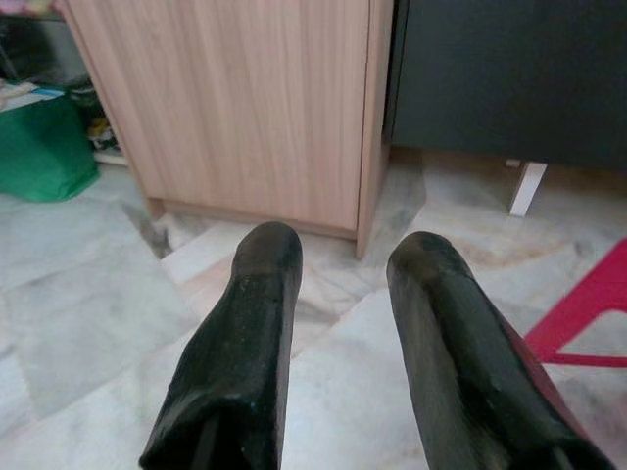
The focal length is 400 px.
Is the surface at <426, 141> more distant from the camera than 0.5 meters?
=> Yes.
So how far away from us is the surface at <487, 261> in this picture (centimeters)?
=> 94 centimeters.
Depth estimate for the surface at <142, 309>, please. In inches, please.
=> 34 inches.
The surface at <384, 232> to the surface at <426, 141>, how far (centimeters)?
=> 26 centimeters.
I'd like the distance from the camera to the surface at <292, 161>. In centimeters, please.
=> 81 centimeters.
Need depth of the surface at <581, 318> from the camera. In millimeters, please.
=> 443 millimeters.
